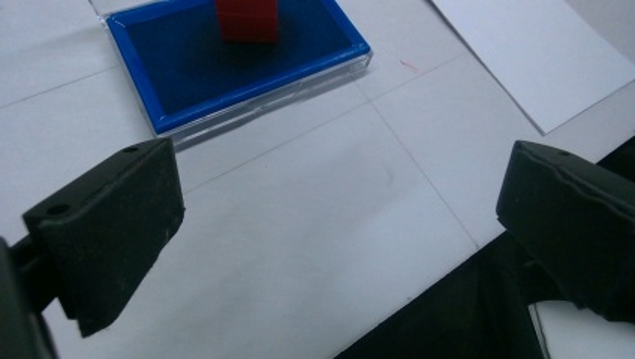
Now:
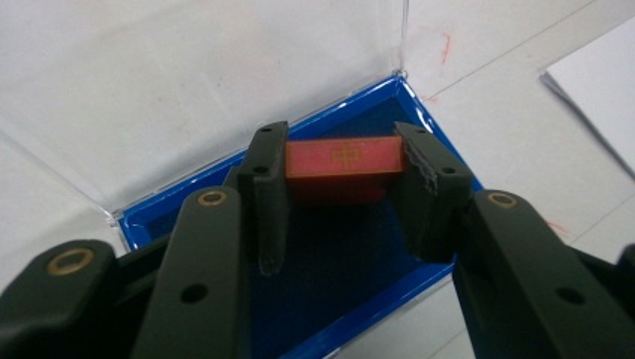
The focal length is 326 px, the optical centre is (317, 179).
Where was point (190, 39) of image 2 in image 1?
out of view
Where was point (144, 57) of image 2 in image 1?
out of view
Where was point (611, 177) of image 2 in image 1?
[450, 42]
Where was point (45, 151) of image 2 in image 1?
out of view
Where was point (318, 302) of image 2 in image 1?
[236, 76]
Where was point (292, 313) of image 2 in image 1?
[218, 80]
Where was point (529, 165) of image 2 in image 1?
[395, 30]
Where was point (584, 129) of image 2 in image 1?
[436, 14]
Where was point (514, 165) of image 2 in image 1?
[385, 30]
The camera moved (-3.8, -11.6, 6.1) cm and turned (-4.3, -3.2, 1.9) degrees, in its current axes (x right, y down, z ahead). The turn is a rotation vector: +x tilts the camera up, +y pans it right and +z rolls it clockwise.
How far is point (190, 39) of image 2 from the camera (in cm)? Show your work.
In image 1: out of view, so can't triangulate
Depth by eye ≈ 16.5 cm
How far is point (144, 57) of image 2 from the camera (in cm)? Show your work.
In image 1: out of view, so can't triangulate
Depth by eye ≈ 16.1 cm
